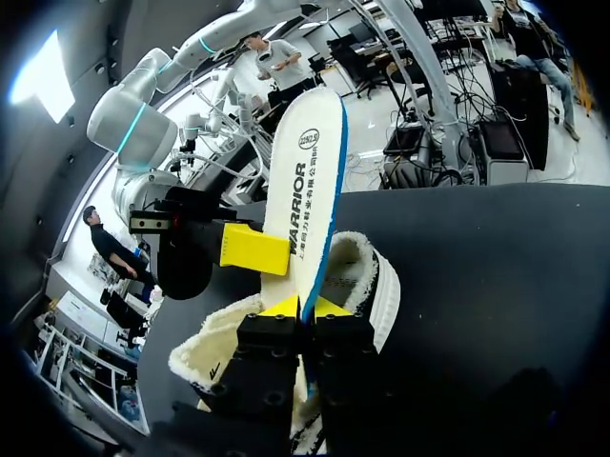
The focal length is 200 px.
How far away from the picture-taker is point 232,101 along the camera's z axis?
1373 mm

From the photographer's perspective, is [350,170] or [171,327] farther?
[350,170]

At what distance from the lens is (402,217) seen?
0.616ft

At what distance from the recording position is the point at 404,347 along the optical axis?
0.115 metres

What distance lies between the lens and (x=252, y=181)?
2.088m

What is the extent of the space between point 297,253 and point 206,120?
4.614 feet

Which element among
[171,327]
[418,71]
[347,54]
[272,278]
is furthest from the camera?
[347,54]

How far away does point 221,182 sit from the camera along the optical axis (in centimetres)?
115.0

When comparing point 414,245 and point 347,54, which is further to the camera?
point 347,54

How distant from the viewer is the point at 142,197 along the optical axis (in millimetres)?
172

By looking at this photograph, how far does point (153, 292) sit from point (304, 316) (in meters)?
1.515

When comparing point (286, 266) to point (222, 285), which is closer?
point (286, 266)

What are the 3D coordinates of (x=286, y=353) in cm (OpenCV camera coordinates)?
(-0.9, 5.4, 7.1)

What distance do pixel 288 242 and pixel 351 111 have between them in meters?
3.155

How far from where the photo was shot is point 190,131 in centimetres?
107.5

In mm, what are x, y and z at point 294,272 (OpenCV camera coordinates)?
(-8, 29, 118)

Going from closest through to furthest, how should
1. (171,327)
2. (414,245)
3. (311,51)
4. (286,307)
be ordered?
(286,307) < (414,245) < (171,327) < (311,51)

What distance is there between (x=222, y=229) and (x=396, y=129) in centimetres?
120.3

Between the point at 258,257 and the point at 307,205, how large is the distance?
42 mm

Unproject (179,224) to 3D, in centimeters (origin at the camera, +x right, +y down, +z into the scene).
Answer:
(-10.0, 0.0, 13.5)

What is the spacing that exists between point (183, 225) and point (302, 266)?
100 millimetres

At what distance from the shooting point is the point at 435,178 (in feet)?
2.976

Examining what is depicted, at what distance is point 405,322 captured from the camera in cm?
12.7
